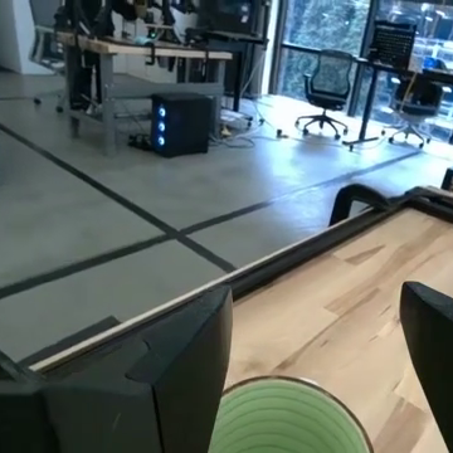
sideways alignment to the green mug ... Left: 0.9 cm.
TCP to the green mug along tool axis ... 7.9 cm.
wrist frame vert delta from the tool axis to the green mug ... Down: 11.7 cm.
